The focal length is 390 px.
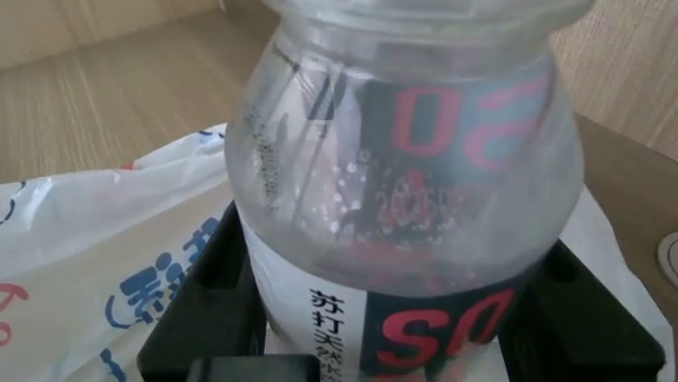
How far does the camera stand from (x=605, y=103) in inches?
12.68

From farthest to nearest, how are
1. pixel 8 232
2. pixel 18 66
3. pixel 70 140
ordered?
1. pixel 18 66
2. pixel 70 140
3. pixel 8 232

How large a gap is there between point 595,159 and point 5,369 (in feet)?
1.39

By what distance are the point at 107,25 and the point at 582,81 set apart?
543mm

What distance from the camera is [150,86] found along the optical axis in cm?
42.7

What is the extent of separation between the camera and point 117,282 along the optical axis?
18.2cm

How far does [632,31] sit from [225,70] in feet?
1.28

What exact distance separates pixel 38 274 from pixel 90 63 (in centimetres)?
40.0

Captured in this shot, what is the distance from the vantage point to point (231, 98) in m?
0.41

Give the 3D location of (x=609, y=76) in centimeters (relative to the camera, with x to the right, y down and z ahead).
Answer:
(21.9, -9.3, 31.2)

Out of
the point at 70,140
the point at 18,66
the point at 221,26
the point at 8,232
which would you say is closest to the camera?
the point at 8,232

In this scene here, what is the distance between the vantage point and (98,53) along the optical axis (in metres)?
0.49

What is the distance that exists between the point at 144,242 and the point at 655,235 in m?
0.33

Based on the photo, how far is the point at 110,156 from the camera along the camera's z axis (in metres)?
0.34

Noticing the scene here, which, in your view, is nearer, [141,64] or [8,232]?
[8,232]

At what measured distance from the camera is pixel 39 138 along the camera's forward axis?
35.6 cm

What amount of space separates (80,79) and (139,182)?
358mm

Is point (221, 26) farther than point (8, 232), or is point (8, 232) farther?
point (221, 26)

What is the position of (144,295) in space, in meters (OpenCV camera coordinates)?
(-0.095, 0.051, 0.187)

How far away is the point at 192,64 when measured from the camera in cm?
46.6

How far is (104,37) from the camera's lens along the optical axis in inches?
19.36

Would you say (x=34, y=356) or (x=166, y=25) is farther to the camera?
(x=166, y=25)

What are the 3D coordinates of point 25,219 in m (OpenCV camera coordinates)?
(-0.130, 0.012, 0.157)
